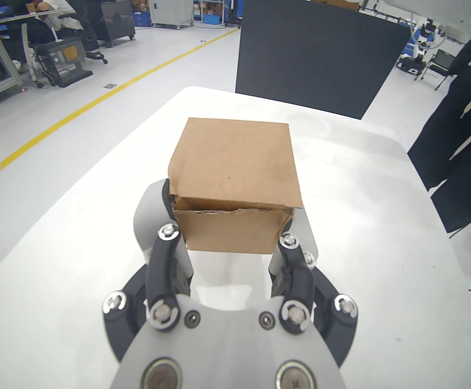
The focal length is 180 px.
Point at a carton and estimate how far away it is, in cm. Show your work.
Location: (236, 166)
Opposite edges: (169, 183), (299, 189)
Apparent span = √((299 − 169)² + (189 − 183)²) = 130 px
Actual span ≈ 7.5 cm
Distance = focal length × actual span ÷ apparent span = 180 × 7.5 ÷ 130 = 10.4 cm
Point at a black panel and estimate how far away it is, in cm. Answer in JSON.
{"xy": [312, 55], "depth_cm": 79.1}
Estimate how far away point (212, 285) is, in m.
0.196
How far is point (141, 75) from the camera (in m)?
2.223
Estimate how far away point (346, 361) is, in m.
0.158
